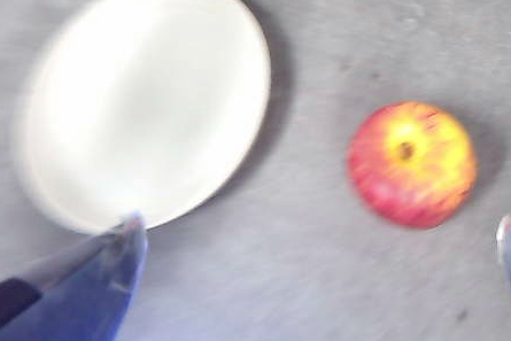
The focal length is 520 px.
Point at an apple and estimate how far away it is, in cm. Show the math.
Location: (412, 163)
Edge pixels: (354, 134), (469, 192)
Span in the image = √((469 − 354)² + (192 − 134)²) = 129 px
Actual span ≈ 7.0 cm
Depth = focal length × actual span / span in the image = 520 × 7.0 / 129 = 28.2 cm
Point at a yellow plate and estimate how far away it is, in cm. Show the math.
Location: (145, 101)
Edge pixels: (40, 208), (243, 4)
Span in the image = √((243 − 40)² + (208 − 4)²) = 288 px
Actual span ≈ 21.9 cm
Depth = focal length × actual span / span in the image = 520 × 21.9 / 288 = 39.5 cm
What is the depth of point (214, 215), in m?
0.363
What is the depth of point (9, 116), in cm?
43.8
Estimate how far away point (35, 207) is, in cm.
40.2
